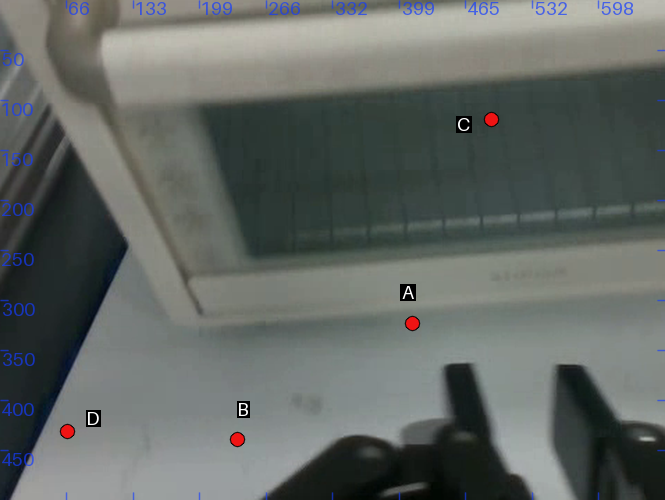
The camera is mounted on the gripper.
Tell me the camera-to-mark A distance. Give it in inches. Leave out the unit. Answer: 21.0
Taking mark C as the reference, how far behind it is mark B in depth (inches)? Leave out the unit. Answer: 4.6
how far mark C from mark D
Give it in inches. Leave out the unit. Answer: 12.4
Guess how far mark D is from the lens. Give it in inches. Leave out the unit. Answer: 20.2
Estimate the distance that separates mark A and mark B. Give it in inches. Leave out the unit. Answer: 5.1
